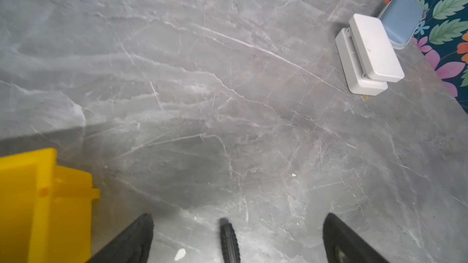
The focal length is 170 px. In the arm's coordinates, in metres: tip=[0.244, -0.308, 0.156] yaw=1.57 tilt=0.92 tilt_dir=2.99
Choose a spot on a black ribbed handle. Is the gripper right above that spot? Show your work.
Black ribbed handle: at (227, 234)
Spot straight below the gripper: (218, 216)
Error right in the image ≈ 0.010 m
Error up in the image ≈ -0.018 m
Image right, in the arm's axes = (cos(yaw), sin(yaw)) = (cos(1.57), sin(1.57)) = (0.001, 1.000)
Image up, in the arm's axes = (-sin(yaw), cos(yaw)) = (-1.000, 0.001)
Move = error right * image right + error up * image up = 0.010 * (0.001, 1.000) + (-0.018) * (-1.000, 0.001) = (0.018, 0.010) m
Target = tip + move = (0.244, -0.308) + (0.018, 0.010) = (0.262, -0.298) m
Distance to move = sqrt(0.018^2 + 0.010^2) = 0.021 m
Lined up (within 0.02 m)? 0.021 >= 0.02, so no
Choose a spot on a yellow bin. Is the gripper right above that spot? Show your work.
Yellow bin: at (47, 193)
Spot straight below the gripper: (218, 216)
Error right in the image ≈ -0.146 m
Error up in the image ≈ 0.019 m
Image right, in the arm's axes = (cos(yaw), sin(yaw)) = (cos(1.57), sin(1.57)) = (0.001, 1.000)
Image up, in the arm's axes = (-sin(yaw), cos(yaw)) = (-1.000, 0.001)
Move = error right * image right + error up * image up = -0.146 * (0.001, 1.000) + 0.019 * (-1.000, 0.001) = (-0.019, -0.146) m
Target = tip + move = (0.244, -0.308) + (-0.019, -0.146) = (0.225, -0.454) m
Distance to move = sqrt((-0.019)^2 + (-0.146)^2) = 0.147 m
Lined up (within 0.02 m)? 0.147 >= 0.02, so no
